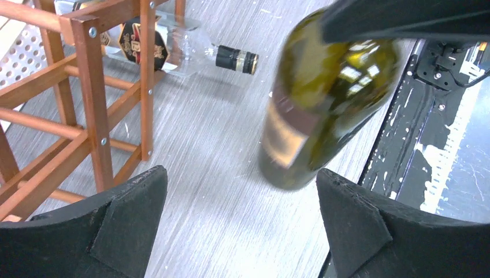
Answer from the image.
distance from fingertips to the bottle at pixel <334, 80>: 2.9 inches
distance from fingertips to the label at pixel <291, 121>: 1.9 inches
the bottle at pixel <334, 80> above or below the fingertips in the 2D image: above
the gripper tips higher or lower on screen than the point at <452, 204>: higher
